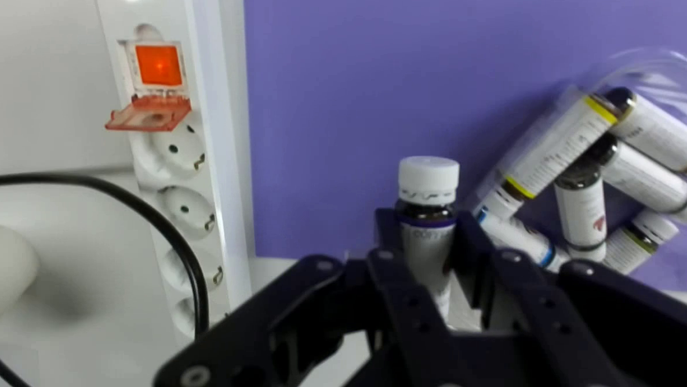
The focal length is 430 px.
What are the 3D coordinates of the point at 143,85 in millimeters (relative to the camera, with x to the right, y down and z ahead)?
(-106, -57, 226)

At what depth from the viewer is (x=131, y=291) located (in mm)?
342

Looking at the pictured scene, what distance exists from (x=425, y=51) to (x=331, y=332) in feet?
0.582

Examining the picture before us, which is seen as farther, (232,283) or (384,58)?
(232,283)

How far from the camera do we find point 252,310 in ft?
0.330

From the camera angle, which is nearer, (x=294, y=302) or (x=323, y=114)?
(x=294, y=302)

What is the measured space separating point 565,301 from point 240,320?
0.075 m

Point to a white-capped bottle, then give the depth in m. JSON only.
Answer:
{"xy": [429, 241], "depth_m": 0.157}

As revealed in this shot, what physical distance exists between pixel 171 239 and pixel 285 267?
0.379 feet

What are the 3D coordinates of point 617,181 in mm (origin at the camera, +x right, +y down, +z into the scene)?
(158, -7, 243)

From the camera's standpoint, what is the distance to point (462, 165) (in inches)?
10.67

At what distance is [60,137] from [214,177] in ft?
0.399

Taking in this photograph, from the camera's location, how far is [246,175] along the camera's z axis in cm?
28.5

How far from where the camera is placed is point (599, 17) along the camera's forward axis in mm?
226

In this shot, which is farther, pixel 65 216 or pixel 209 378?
pixel 65 216

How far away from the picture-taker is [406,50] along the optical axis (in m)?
0.241

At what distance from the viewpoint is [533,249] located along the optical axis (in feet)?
0.871

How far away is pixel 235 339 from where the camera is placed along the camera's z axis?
92 millimetres
